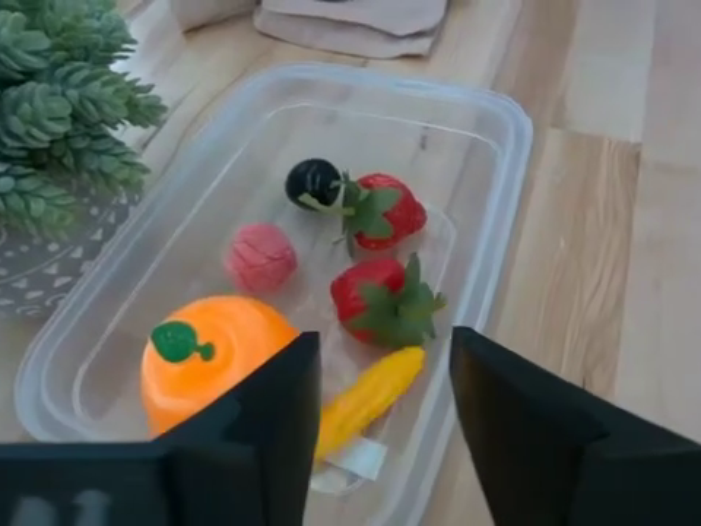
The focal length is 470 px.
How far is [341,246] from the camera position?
214 mm

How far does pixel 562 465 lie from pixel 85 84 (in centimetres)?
16.2

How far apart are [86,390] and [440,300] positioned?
0.14 meters

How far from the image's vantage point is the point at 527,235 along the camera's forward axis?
0.691 ft

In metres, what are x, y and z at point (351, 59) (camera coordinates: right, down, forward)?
(0.000, -0.129, 0.301)

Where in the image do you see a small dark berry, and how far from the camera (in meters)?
(311, 181), 0.212 meters

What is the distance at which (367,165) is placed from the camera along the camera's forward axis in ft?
0.81

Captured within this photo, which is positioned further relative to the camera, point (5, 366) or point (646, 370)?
point (5, 366)

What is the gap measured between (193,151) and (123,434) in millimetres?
112

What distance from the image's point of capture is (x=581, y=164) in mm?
232

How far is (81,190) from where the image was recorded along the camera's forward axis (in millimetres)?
154

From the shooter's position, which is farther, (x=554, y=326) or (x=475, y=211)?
(x=475, y=211)

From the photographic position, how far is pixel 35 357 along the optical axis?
0.452 ft

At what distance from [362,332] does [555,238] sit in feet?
0.33

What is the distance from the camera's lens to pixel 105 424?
178 mm

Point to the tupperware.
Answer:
(488,176)

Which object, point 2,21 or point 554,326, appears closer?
point 2,21

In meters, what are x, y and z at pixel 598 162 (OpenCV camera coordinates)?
(0.120, -0.049, 0.232)

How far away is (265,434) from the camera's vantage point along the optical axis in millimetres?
61
